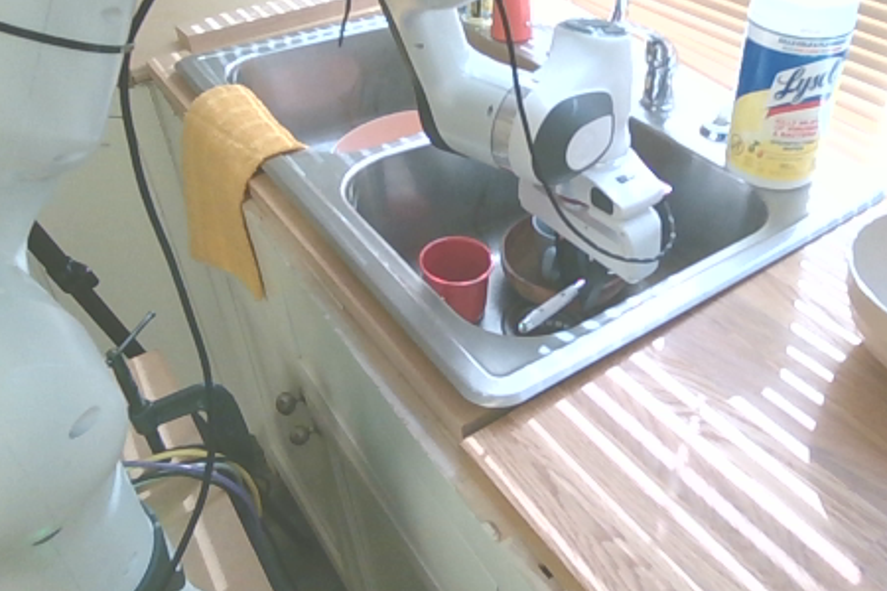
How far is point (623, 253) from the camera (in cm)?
79.5
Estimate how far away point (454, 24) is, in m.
0.678
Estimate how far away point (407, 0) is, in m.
0.567
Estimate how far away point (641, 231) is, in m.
0.777
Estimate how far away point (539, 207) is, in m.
0.897
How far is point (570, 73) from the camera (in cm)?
68.8
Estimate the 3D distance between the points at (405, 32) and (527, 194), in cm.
31.2
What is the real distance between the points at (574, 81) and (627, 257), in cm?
19.6
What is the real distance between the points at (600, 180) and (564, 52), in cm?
13.7
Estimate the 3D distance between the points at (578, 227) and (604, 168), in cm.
9.3
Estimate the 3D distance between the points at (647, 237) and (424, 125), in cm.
24.7
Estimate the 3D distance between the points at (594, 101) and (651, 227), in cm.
16.0
